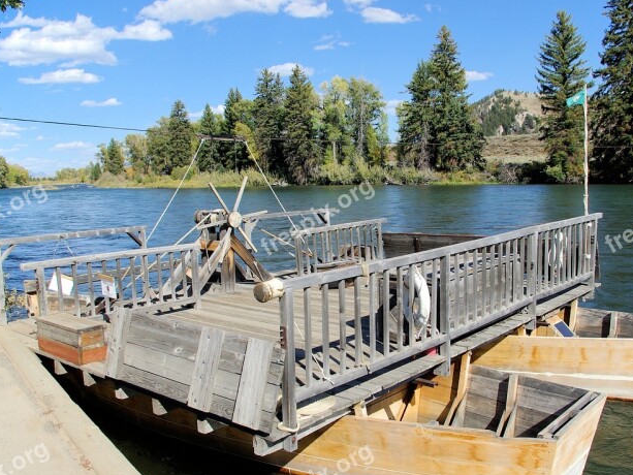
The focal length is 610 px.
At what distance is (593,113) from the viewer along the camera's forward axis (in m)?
58.3

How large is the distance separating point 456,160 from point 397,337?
2612 inches

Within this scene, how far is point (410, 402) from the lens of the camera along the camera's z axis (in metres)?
7.43

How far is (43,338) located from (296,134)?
68148 mm

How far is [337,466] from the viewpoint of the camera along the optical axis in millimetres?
6202

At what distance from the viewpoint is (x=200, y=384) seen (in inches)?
208

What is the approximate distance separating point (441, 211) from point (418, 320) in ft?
109

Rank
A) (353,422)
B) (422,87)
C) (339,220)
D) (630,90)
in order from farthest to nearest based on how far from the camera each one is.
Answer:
1. (422,87)
2. (630,90)
3. (339,220)
4. (353,422)

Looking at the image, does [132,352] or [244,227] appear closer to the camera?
[132,352]

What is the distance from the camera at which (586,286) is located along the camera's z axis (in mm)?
9969

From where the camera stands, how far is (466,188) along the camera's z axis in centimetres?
6077

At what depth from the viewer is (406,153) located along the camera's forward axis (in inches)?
2859

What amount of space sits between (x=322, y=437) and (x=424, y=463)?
3.48 feet

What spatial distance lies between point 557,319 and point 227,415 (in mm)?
6211

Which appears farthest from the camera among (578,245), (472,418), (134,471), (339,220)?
(339,220)

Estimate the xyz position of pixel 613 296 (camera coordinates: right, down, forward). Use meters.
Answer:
(7.64, 1.52, 15.35)

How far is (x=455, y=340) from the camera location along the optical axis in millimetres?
7331

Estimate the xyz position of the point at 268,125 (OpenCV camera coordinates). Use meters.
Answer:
(-6.12, -14.50, 79.74)

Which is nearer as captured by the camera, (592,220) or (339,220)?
(592,220)

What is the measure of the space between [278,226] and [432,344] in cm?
2777

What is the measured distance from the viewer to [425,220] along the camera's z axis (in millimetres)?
33992

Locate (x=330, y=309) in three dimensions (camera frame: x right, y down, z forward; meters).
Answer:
(0.20, 0.99, 8.35)

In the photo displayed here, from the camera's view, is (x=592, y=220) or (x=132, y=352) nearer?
(x=132, y=352)
